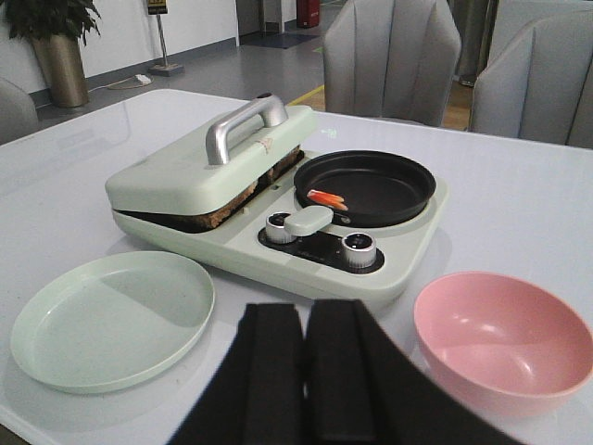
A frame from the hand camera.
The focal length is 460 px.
[request] Check the photo: how much farther is the spot at (540,87) than the spot at (109,418)?
[1] 222.3cm
[2] 49.2cm
[3] 134.5cm
[4] 81.3cm
[reply] 4
[request] Check the photo: how much farther is the spot at (563,199) than the spot at (83,335)?
[1] 20.5cm
[2] 37.5cm
[3] 11.2cm
[reply] 1
[request] Check the photo: how much farther is the spot at (328,127) than the spot at (556,158)?
[1] 4.1cm
[2] 28.3cm
[3] 14.9cm
[4] 7.9cm
[reply] 3
[request] Please report the distance between the lens and the spot at (482,102).
[1] 117.1cm
[2] 513.5cm
[3] 245.2cm
[4] 1075.1cm
[reply] 1
